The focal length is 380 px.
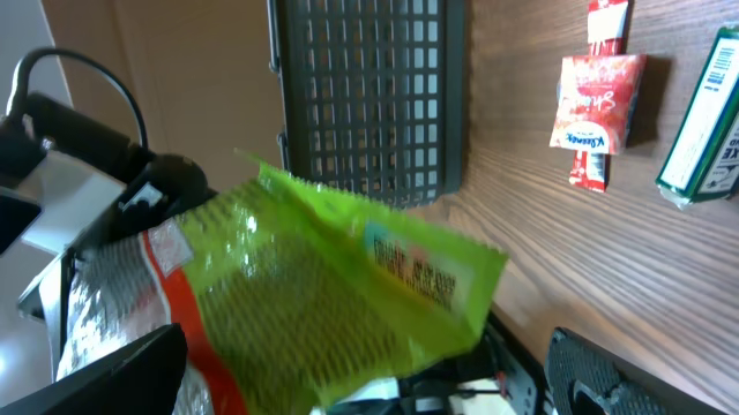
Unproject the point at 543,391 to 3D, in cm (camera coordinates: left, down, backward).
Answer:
(-19.2, 20.0, -40.2)

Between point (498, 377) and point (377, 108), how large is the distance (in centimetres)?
39.1

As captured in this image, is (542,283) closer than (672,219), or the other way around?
(672,219)

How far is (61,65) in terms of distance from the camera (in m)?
0.803

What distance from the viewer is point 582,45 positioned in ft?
1.096

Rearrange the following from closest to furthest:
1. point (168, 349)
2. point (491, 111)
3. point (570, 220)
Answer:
point (168, 349), point (570, 220), point (491, 111)

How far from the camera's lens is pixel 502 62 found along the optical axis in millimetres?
462

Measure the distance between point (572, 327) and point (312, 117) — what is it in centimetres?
39.8

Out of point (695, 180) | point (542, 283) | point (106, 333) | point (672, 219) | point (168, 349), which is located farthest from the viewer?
point (542, 283)

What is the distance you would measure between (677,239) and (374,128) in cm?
37.3

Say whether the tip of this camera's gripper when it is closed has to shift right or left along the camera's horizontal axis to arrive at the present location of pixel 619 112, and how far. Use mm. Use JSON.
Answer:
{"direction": "right", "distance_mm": 189}

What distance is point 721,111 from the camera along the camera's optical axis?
0.665 feet

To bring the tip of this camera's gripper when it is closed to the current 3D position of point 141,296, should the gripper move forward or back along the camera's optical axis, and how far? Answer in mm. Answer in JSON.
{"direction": "forward", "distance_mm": 34}

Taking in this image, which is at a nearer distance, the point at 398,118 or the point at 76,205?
the point at 76,205

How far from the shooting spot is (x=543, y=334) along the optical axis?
434 mm

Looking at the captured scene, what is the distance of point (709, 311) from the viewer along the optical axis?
0.250m

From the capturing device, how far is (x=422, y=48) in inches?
21.06

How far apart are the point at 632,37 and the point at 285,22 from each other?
0.372 metres

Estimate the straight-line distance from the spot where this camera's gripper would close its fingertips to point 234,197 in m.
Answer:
0.079

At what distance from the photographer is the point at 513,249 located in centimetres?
47.9

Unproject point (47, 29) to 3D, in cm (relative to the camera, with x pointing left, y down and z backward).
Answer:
(67.3, -37.6, -78.5)

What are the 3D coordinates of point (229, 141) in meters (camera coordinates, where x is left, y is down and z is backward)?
(0.331, -0.159, -0.905)

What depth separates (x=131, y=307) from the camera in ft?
0.421

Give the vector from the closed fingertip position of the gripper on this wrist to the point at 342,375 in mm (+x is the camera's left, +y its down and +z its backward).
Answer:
(6, 11, -6)

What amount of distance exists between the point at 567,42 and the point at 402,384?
400 mm

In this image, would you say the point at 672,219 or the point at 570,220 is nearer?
the point at 672,219

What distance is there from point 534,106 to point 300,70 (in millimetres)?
289
